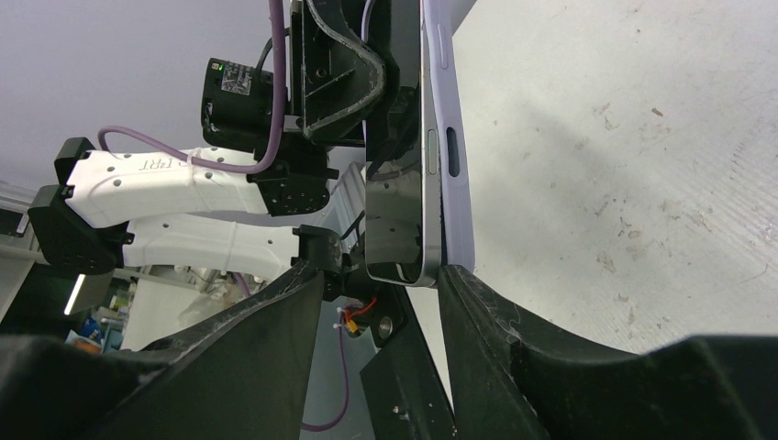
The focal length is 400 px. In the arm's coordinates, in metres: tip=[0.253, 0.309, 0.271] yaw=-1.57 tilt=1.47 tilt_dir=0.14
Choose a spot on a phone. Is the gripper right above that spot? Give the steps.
Phone: pixel (404, 234)
Where the gripper would land: (672, 354)
Gap right in the image ≈ -0.004 m
Gap up in the image ≈ 0.021 m
Image right, in the arm's axes = (cos(yaw), sin(yaw)) = (cos(-1.57), sin(-1.57)) = (0.001, -1.000)
Image up, in the arm's axes = (-sin(yaw), cos(yaw)) = (1.000, 0.001)
Move = gap right × image right + gap up × image up = -0.004 × (0.001, -1.000) + 0.021 × (1.000, 0.001) = (0.021, 0.004) m
Target = tip + move = (0.253, 0.309) + (0.021, 0.004) = (0.274, 0.313) m
Distance to move = √(0.021² + 0.004²) = 0.021 m
Lined up (within 0.02 m)? 0.021 ≥ 0.02, so no
